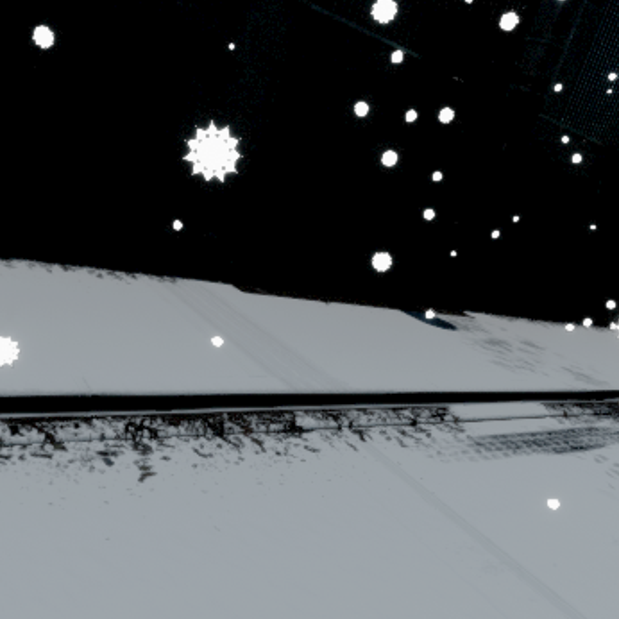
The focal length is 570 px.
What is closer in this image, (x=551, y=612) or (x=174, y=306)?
(x=551, y=612)

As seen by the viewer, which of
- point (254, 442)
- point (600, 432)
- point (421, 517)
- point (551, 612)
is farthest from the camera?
point (600, 432)

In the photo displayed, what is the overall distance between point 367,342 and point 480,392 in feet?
6.24

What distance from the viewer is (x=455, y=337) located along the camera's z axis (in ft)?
39.4

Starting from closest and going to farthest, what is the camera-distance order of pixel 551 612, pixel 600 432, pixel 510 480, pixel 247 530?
pixel 247 530 < pixel 551 612 < pixel 510 480 < pixel 600 432

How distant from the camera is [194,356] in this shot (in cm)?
664

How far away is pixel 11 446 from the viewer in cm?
432

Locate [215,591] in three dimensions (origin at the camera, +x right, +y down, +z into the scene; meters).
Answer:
(-0.62, 1.84, 3.56)

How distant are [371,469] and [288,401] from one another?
1.24m

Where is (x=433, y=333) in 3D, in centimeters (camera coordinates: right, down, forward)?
(240, 54, 1174)

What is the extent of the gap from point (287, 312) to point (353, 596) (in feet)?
21.0

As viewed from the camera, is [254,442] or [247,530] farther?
[254,442]

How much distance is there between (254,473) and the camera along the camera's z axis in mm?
5085

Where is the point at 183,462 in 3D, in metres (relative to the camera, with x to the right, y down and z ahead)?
(-1.12, 1.36, 4.87)

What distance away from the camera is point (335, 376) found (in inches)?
295

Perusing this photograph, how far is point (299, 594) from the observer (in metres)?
3.79

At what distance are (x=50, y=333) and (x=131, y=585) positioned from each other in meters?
3.50

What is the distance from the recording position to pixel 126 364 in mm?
5861

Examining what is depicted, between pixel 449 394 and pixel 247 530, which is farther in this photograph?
pixel 449 394

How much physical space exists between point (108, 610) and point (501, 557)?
3437mm

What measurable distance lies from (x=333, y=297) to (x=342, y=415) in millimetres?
5728

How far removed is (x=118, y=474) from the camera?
4.39m

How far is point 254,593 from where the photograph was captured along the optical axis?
3.66m
